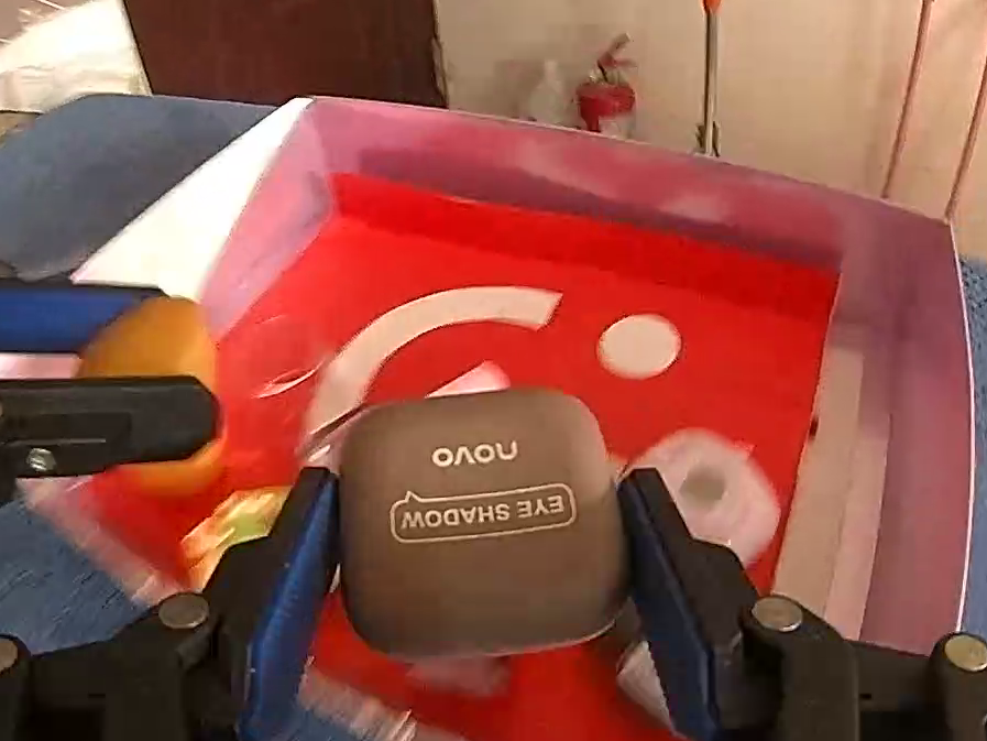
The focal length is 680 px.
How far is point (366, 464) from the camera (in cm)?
11.2
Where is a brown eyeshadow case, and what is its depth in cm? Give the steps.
Pixel: (478, 504)
Endpoints: (341, 537), (617, 511)
Apparent size = √((617 − 341)² + (537 − 511)²) = 277 px
True size ≈ 4.6 cm
Depth = focal length × true size / apparent size = 680 × 4.6 / 277 = 11.3 cm
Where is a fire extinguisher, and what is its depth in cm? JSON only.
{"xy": [606, 97], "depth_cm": 132.9}
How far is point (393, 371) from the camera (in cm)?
28.2
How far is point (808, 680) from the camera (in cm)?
6.0
